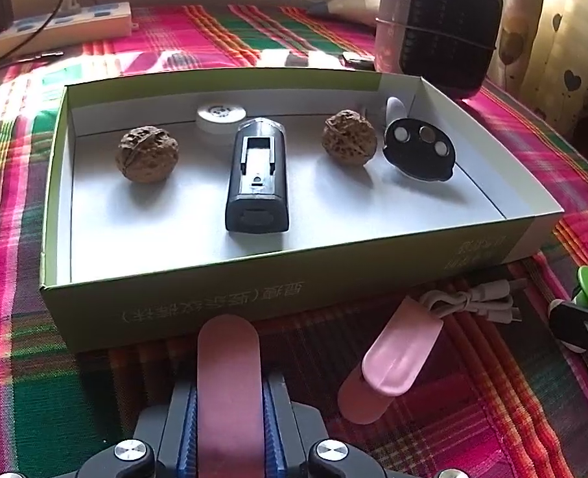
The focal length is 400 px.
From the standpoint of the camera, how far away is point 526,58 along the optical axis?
0.462m

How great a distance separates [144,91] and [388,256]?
0.159 meters

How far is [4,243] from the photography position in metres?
0.142

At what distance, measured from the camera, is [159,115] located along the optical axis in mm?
216

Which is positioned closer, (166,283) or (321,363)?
(166,283)

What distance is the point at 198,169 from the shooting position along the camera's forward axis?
19.6 centimetres

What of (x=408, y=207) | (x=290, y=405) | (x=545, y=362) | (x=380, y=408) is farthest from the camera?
(x=408, y=207)

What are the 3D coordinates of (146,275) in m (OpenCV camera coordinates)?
(-0.040, 0.010, 0.102)

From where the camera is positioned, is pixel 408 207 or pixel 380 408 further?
pixel 408 207

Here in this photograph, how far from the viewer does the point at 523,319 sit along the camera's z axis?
0.172m

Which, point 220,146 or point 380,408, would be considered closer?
point 380,408

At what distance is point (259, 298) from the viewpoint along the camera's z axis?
5.07 inches

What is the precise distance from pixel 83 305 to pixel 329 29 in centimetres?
47.9

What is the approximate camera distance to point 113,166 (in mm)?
187

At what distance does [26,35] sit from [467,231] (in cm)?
40.7

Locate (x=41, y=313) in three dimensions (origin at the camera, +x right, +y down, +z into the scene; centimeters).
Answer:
(-9.2, 2.7, 12.4)

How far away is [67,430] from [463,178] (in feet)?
0.826

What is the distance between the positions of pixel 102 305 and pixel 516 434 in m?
0.159

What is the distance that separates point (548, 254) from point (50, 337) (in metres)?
0.265

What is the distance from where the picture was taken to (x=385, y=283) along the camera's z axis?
153 millimetres

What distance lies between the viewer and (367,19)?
0.478m

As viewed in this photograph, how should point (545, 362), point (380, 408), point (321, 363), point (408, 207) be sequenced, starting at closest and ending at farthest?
point (380, 408) → point (321, 363) → point (545, 362) → point (408, 207)

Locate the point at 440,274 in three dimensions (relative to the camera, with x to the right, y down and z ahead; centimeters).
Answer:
(6.5, 1.5, 16.8)
